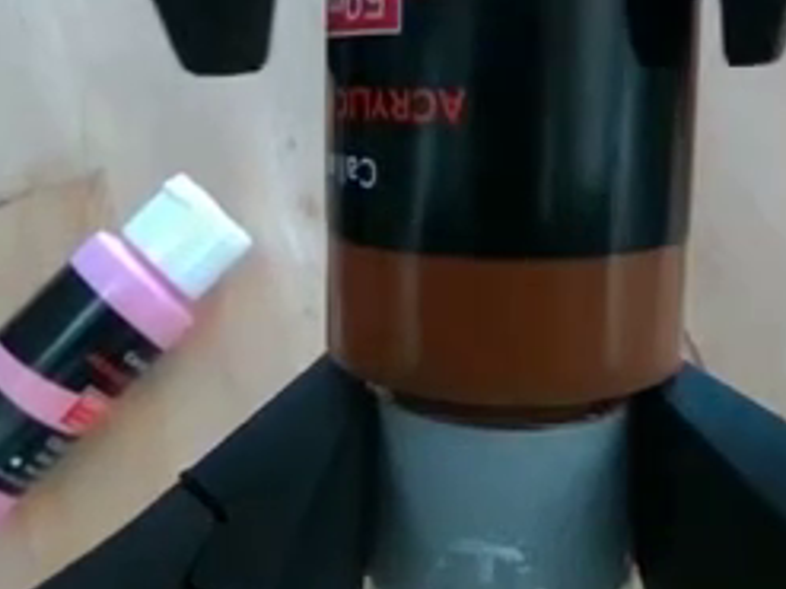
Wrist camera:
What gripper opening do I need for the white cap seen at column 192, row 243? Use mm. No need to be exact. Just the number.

26

